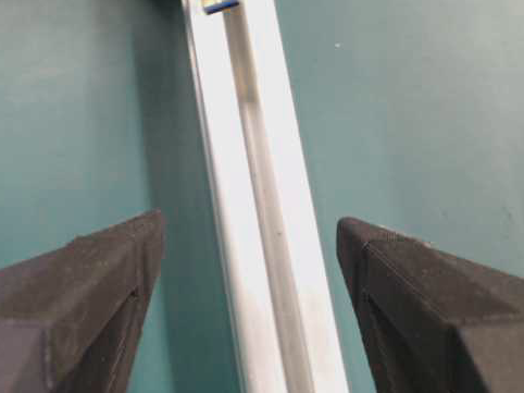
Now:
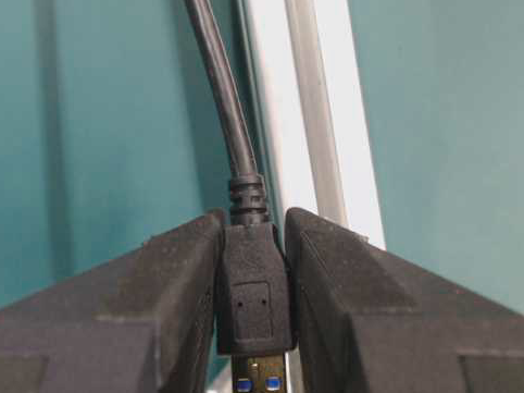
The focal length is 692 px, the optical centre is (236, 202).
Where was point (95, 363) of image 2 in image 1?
on the gripper
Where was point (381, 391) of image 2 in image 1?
on the gripper
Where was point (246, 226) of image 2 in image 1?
moved
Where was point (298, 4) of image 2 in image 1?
[293, 348]
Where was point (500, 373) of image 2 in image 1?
on the gripper
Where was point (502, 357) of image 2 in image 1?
on the gripper
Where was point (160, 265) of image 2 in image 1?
on the gripper
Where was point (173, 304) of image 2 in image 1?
on the gripper
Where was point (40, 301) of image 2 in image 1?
on the gripper
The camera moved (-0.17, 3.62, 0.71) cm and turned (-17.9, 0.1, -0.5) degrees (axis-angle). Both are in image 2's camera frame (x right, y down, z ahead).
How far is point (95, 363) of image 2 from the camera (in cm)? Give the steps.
Same point in image 1: it moves with the camera, so can't triangulate
Depth by eye ~ 7.2 cm
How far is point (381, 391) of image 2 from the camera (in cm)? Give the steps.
Same point in image 1: it moves with the camera, so can't triangulate
Depth by eye ~ 7.2 cm
